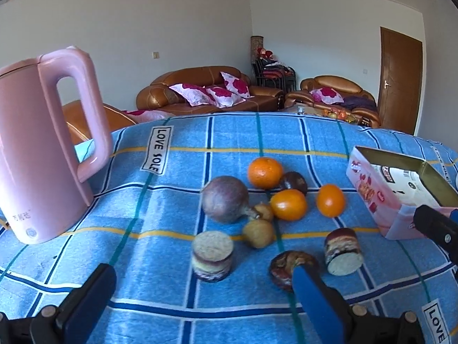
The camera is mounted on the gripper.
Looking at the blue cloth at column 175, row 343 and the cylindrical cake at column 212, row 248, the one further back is the cylindrical cake.
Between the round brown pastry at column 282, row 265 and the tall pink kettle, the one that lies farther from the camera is the tall pink kettle.
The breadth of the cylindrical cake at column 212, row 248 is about 30 mm.
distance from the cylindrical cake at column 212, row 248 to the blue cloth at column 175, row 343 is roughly 76 mm
